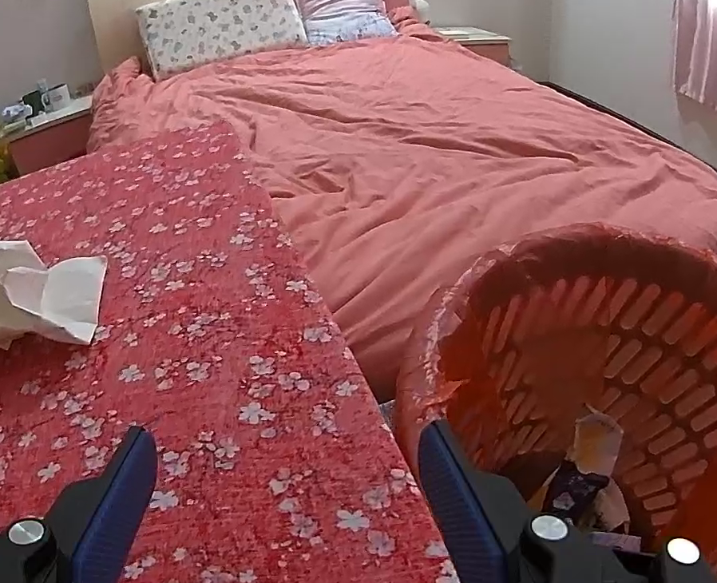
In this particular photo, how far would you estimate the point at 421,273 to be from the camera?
2.185 feet

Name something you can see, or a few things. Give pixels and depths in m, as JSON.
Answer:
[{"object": "orange slatted basket", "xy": [690, 347], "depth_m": 0.297}]

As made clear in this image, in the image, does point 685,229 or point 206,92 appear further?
point 206,92

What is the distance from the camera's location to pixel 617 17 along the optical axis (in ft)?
6.983

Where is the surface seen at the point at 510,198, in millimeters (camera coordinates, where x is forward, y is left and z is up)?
(810, -263, 159)

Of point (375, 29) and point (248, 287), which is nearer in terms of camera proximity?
point (248, 287)

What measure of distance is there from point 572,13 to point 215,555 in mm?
3159

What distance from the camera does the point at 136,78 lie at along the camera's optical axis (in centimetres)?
163.4

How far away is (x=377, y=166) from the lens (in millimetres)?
944

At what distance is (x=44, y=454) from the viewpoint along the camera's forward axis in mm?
168

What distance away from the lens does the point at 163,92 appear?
4.980 feet

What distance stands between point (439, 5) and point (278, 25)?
1.000m

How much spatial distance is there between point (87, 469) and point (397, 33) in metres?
2.216

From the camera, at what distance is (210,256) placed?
0.909ft

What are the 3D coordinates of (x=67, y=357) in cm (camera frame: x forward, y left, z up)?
(21.4, 14.4, -3.2)

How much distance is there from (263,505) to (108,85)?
191.4 centimetres

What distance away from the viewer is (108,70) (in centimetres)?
178.2

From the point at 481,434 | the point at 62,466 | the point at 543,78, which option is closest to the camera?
the point at 62,466
